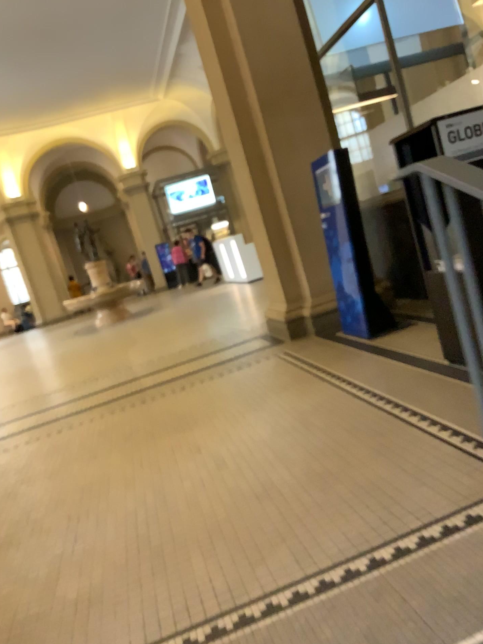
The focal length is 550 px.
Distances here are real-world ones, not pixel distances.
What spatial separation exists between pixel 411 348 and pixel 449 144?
1.42 meters

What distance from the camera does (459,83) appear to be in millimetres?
3808

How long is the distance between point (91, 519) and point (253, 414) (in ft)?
3.62

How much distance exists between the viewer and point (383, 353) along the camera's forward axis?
3.62m

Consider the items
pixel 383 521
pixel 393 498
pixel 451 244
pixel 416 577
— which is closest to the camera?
pixel 451 244

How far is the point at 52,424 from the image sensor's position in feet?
14.4

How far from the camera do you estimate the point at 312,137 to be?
446 centimetres

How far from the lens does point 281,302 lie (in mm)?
4979

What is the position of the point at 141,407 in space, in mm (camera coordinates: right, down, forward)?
(-761, 649, 4190)

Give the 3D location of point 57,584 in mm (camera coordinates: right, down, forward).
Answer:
(-653, 936, 1954)

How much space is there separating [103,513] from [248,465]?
671 mm

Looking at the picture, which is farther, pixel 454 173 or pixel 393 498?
pixel 393 498

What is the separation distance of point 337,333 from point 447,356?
1.48 metres

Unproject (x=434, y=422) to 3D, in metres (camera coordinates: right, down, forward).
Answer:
(0.83, 0.43, 2.37)

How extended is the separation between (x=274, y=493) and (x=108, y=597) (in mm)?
702

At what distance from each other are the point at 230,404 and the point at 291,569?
6.21 feet

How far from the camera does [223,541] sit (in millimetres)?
1895

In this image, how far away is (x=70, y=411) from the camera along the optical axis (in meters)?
4.67

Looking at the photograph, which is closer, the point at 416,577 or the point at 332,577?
the point at 416,577

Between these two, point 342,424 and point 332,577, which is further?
point 342,424

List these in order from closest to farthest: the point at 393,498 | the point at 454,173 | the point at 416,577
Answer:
the point at 454,173, the point at 416,577, the point at 393,498

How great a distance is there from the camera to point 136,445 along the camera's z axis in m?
3.25

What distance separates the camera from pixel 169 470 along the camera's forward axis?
8.86 feet
